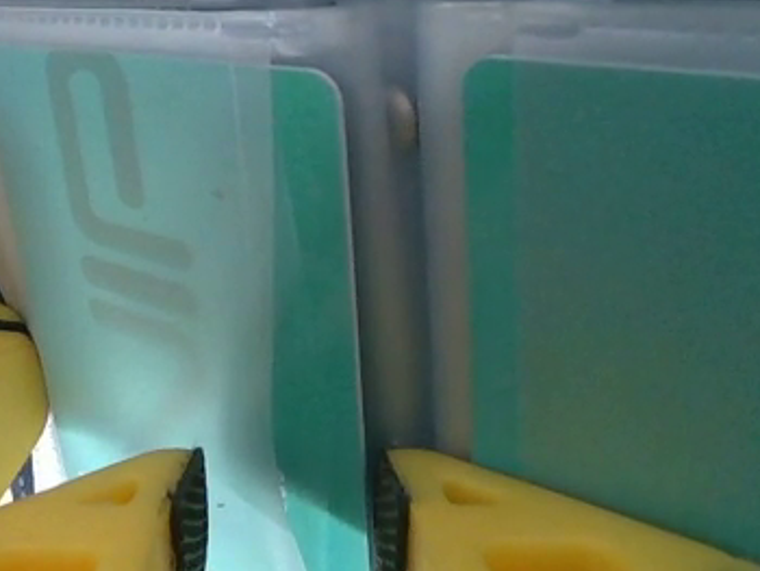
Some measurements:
The lateral offset of the teal credit card at <724, 261> from the gripper fingertips is 3 centimeters right.
The tool-frame vertical offset from the gripper line to the teal credit card at <724, 261> comes out to 4 centimeters up.
